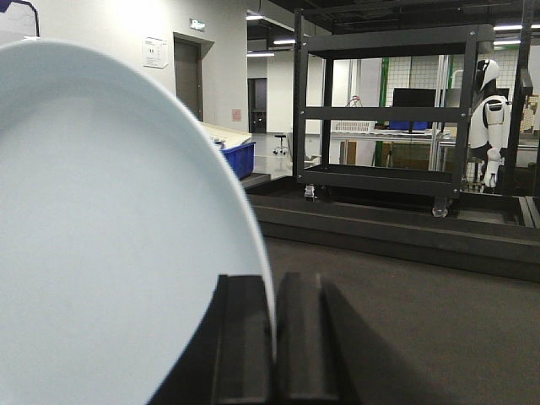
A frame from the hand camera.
**Question:** depth from camera for the spot at pixel [139, 244]
Use centimetres. Number only.
**Answer:** 16.8

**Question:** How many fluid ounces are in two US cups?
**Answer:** 16 fluid ounces

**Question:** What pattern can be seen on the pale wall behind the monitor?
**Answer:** It has a grid of thin lines forming small squares.

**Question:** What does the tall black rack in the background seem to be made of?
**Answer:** Painted metal

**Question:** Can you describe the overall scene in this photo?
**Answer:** A large, smooth, pale rounded object fills the left side in front of a dark surface. Behind it is an indoor workspace with a black shelving rack on wheels, white walls and ceiling lights. A black and white humanoid robot figure stands at the right.

